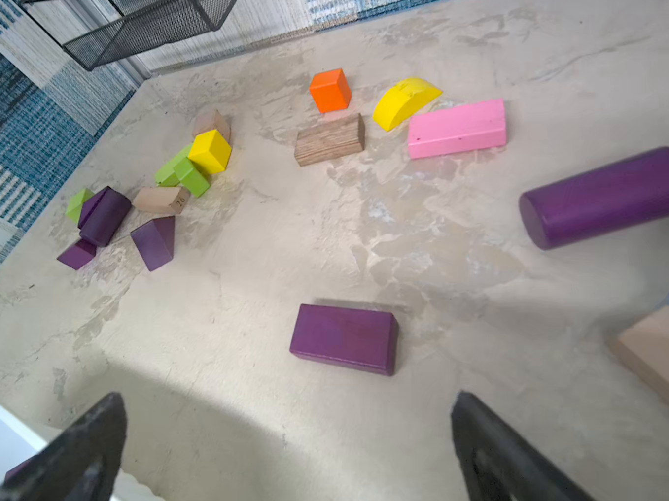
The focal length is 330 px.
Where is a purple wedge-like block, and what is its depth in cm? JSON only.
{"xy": [152, 237], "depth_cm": 32.1}
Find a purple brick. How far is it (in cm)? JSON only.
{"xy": [349, 338], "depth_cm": 18.7}
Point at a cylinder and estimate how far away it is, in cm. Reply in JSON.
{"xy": [645, 188], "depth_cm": 14.8}
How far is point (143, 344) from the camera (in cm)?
28.2
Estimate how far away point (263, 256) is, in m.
0.270
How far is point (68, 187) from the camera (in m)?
0.551
